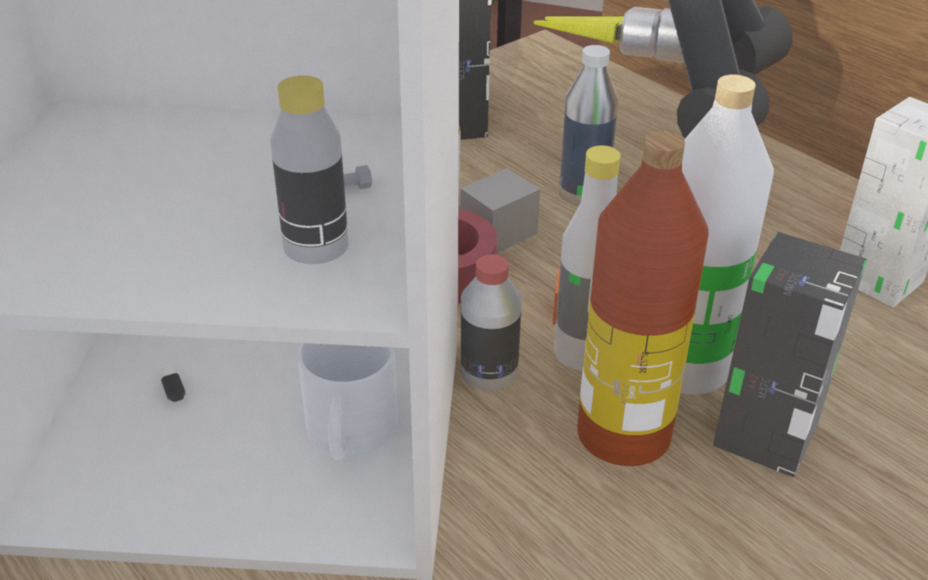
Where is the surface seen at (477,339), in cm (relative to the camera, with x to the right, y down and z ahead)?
(1.3, 4.7, 100.9)

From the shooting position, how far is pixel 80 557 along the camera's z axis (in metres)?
0.884

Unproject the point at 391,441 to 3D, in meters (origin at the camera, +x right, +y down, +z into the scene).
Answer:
(-0.066, 0.138, 0.974)

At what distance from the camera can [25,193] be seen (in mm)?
839

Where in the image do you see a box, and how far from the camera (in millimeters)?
(786, 351), 888 millimeters

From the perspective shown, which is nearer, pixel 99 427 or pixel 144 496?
pixel 144 496

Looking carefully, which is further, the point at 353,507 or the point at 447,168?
the point at 353,507

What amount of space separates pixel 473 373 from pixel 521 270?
198mm

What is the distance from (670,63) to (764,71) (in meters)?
0.179

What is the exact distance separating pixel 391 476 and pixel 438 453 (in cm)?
7.7

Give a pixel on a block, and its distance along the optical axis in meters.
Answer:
(504,206), 1.190 meters

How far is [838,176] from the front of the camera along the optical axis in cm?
135.5

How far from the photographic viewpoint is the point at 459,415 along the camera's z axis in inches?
40.11

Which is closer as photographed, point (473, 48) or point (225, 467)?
point (225, 467)

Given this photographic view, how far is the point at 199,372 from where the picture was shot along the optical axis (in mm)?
1045

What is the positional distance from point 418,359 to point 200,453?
33.0cm

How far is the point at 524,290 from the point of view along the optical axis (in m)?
1.169

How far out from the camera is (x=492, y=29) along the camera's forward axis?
389.0 centimetres

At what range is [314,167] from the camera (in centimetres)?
72.0
